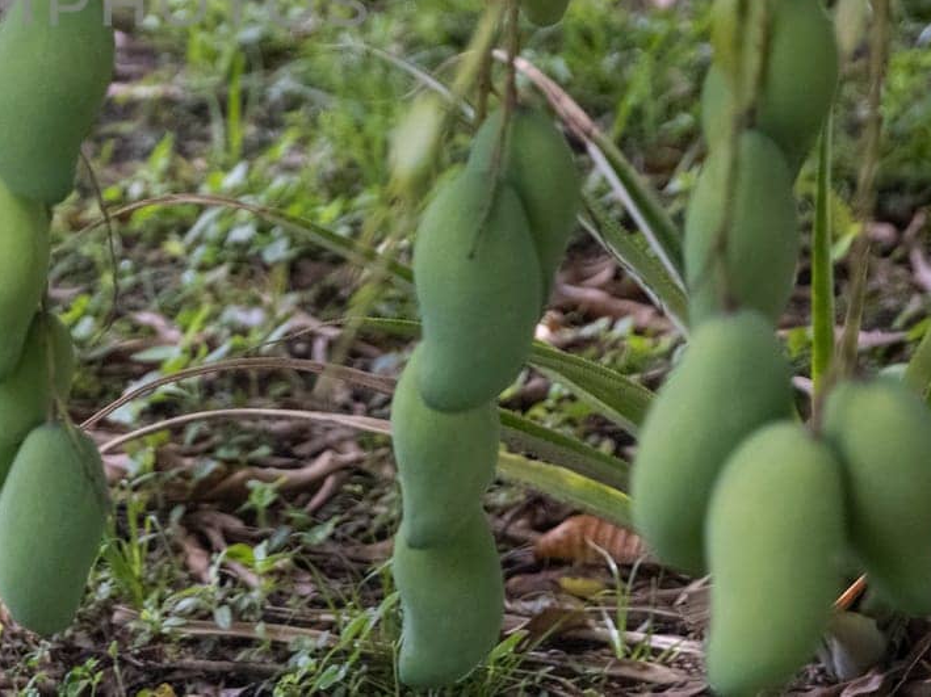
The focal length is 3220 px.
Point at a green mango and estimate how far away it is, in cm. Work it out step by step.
Location: (705, 429)
Edges: (650, 549), (758, 314)
Apparent size = √((758 - 650)² + (549 - 314)²) = 259 px
Physical size ≈ 11.1 cm
Depth = focal length × physical size / apparent size = 3220 × 11.1 / 259 = 138.0 cm
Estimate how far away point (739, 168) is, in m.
1.40
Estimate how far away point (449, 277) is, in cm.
150.0
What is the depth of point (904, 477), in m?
1.35
